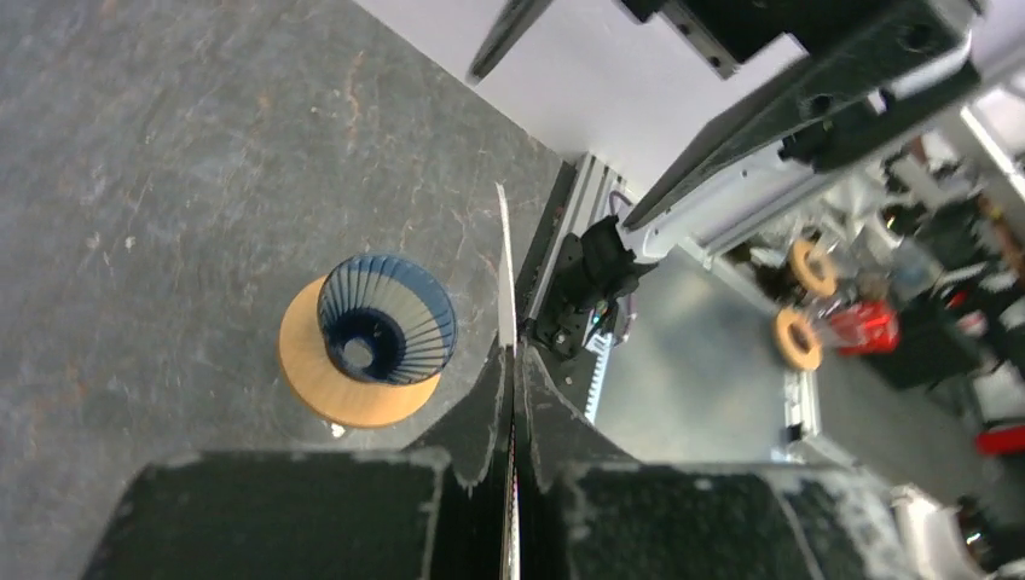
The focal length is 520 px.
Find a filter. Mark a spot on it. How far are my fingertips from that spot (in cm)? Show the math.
Where the fingertips would meet: at (514, 356), depth ≈ 14.9 cm
Filter: at (386, 314), depth ≈ 40.1 cm
Forward = object depth − fingertip depth = 40.1 − 14.9 = 25.2 cm
Right of the fingertips ≈ -10.1 cm
Down from the fingertips ≈ -0.1 cm
Straight-line distance = √(forward² + right² + down²) = √(25.2² + (-10.1)² + (-0.1)²) = 27.1 cm
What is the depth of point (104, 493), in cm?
37.7
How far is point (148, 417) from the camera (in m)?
0.41
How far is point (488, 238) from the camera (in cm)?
70.0
